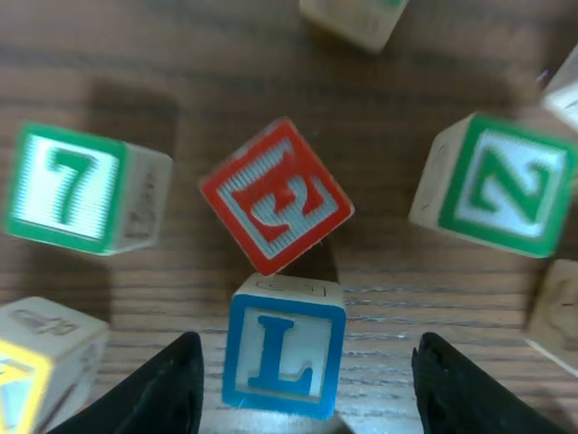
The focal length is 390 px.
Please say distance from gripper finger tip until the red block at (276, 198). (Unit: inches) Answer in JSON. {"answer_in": 1.5}
